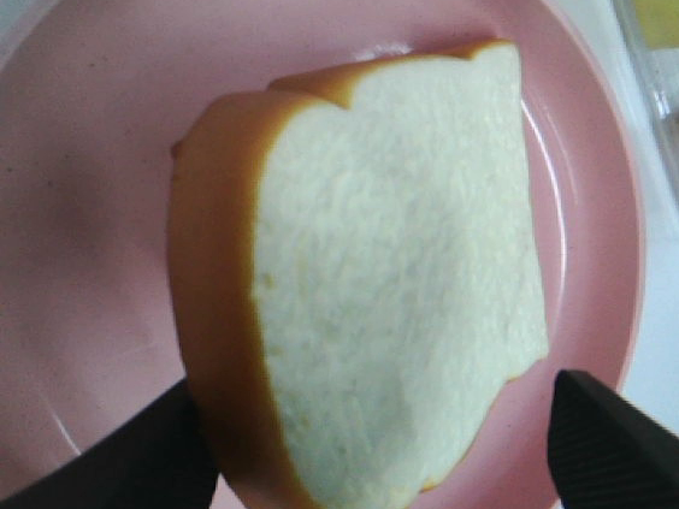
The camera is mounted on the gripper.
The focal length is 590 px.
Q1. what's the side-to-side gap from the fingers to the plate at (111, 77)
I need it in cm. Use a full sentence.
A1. The TCP must translate sideways to align with the plate at (111, 77), by 6.6 cm to the left.

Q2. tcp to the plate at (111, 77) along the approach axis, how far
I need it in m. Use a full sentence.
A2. The approach depth from the fingertips to the plate at (111, 77) is about 0.053 m.

